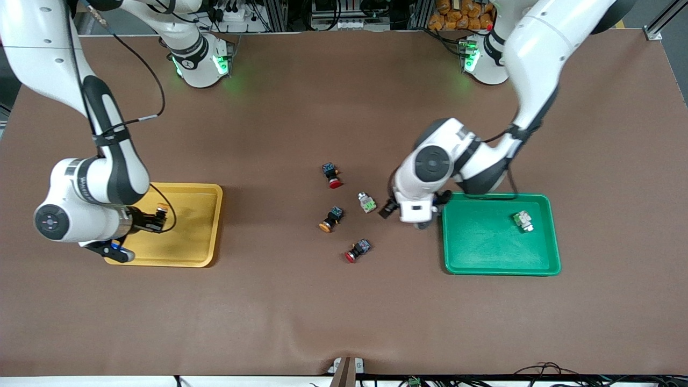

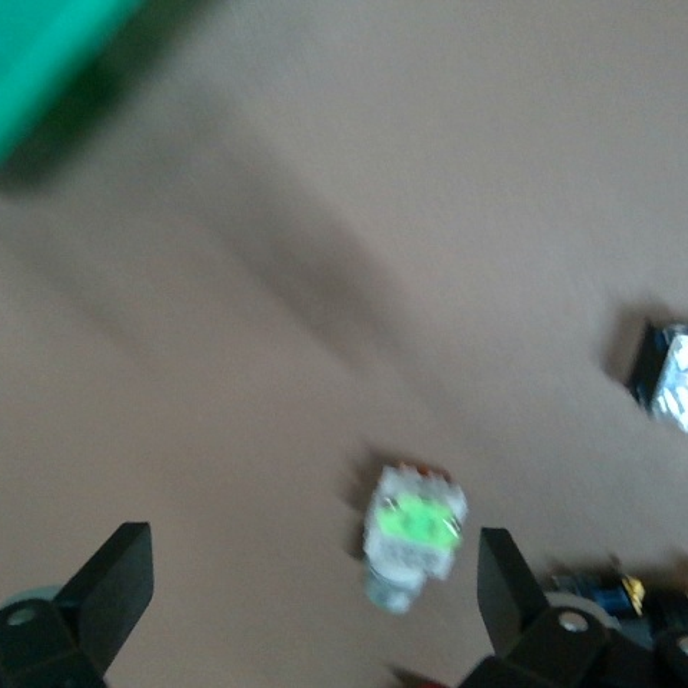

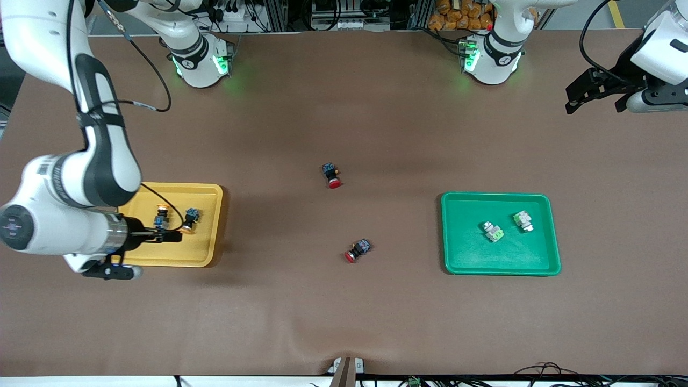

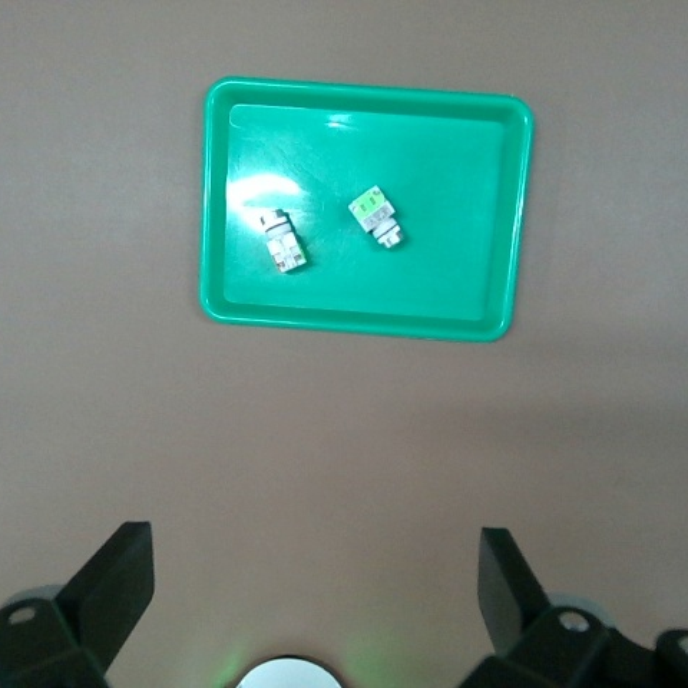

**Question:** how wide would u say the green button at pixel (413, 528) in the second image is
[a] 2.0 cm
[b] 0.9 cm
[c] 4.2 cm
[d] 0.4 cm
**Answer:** a

